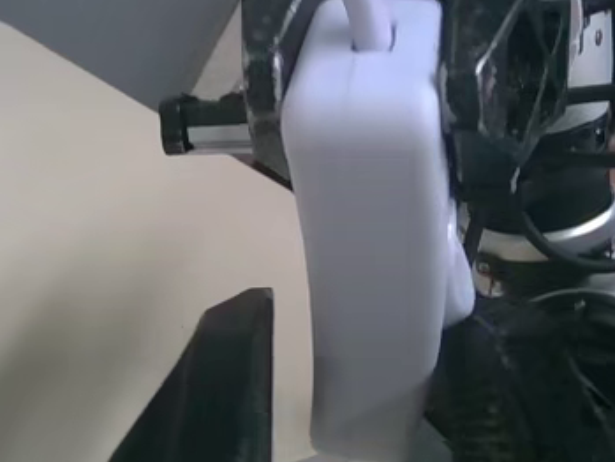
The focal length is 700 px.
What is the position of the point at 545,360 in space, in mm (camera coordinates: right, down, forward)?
(24, 13, 70)

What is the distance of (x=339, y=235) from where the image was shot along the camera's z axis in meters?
0.07

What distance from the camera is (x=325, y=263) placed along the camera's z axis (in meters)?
0.07

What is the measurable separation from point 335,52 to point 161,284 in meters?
0.34

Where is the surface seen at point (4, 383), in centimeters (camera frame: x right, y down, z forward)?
(-12.0, 6.1, 27.2)

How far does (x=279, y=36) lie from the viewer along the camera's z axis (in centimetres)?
7.5

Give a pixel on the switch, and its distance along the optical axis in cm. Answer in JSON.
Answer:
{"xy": [370, 245], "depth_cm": 7.4}

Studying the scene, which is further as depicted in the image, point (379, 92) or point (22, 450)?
point (22, 450)

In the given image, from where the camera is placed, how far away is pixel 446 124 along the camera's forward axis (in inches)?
2.76

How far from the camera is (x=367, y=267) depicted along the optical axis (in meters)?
0.07

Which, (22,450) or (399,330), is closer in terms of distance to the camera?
(399,330)

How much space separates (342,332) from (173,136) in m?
0.08

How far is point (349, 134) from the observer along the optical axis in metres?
0.07

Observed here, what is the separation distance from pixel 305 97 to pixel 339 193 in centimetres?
1.0

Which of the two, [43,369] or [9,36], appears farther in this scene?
[9,36]

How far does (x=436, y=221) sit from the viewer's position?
0.235ft

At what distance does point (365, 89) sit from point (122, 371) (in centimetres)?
27.4

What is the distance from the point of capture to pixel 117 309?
13.85 inches
